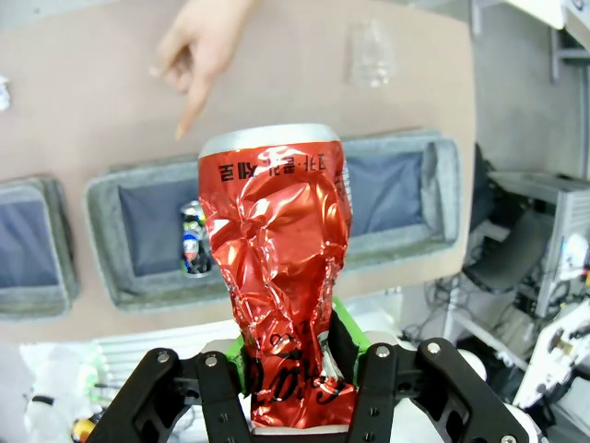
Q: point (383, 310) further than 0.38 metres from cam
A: Yes.
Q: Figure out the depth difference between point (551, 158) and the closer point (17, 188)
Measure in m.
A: Approx. 1.652 metres.
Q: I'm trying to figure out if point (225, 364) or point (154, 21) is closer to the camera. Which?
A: Point (225, 364).
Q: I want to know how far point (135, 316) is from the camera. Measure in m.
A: Approx. 0.567 metres.
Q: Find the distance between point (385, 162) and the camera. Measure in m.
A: Approx. 0.618 metres.
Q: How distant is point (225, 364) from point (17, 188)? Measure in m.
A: Approx. 0.564 metres.
